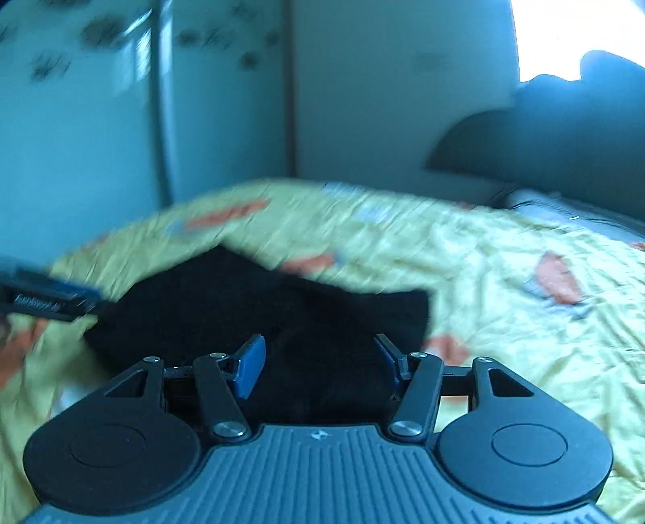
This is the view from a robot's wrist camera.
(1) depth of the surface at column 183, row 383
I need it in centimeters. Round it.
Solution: 8cm.
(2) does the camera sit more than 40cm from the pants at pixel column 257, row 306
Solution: No.
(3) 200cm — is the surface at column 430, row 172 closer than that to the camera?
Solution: Yes.
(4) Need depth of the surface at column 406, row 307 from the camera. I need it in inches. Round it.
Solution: 9in.
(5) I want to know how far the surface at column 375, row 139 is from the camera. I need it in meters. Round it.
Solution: 1.37m.
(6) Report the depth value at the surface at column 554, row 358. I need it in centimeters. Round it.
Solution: 20cm.
